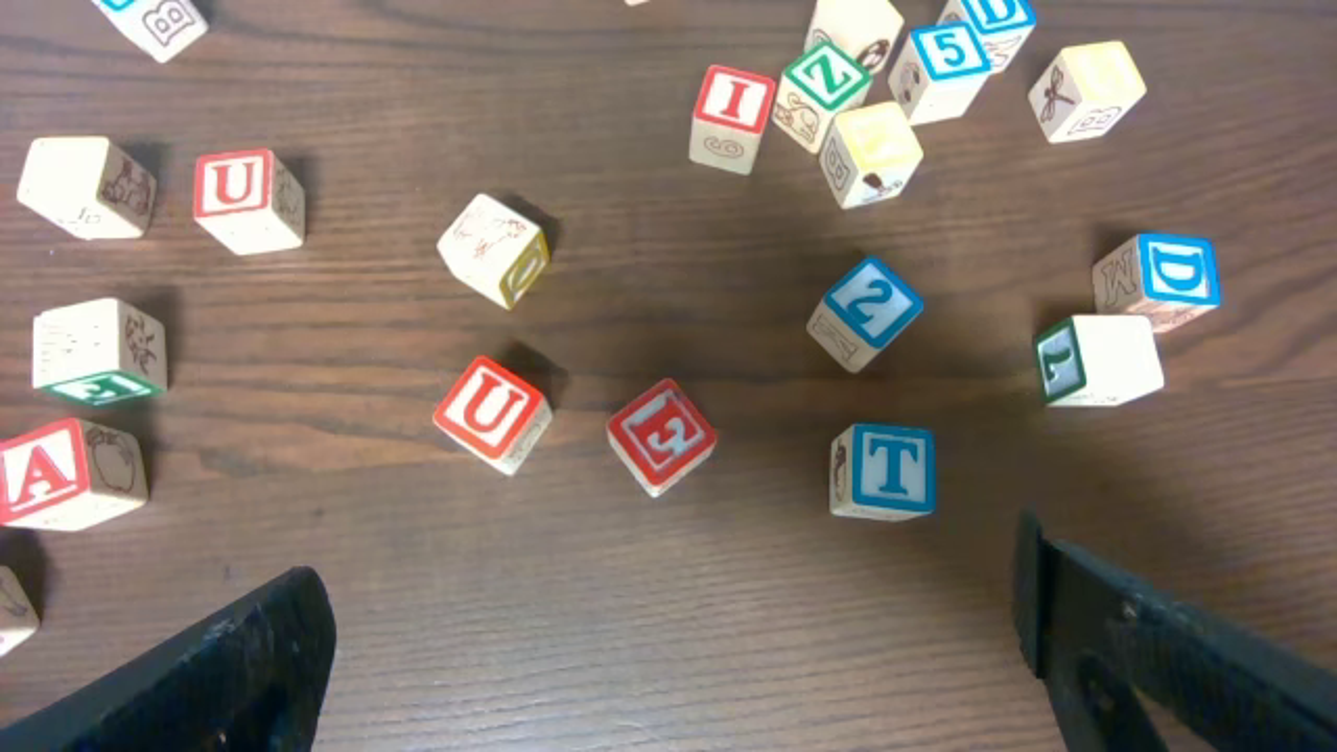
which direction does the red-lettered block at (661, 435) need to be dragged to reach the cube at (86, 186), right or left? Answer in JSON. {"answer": "left"}
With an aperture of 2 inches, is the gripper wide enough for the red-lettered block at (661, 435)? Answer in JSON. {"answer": true}
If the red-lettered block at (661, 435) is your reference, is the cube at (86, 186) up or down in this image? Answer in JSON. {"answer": "up"}
